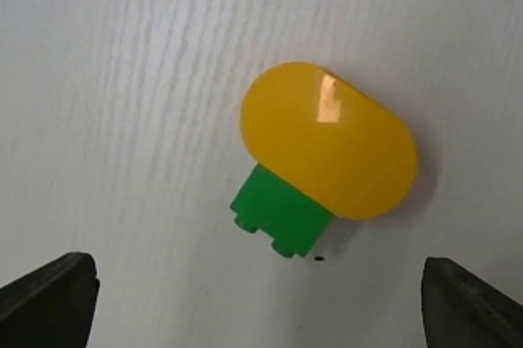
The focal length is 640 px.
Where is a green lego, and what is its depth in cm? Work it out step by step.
Location: (267, 203)
Opposite edges: (241, 190), (317, 240)
Apparent size = √((317 - 241)² + (240 - 190)²) = 91 px
True size ≈ 3.1 cm
Distance from the camera = focal length × true size / apparent size = 640 × 3.1 / 91 = 21.8 cm
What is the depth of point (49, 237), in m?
0.267
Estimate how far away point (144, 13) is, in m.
0.244
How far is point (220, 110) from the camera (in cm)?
24.6
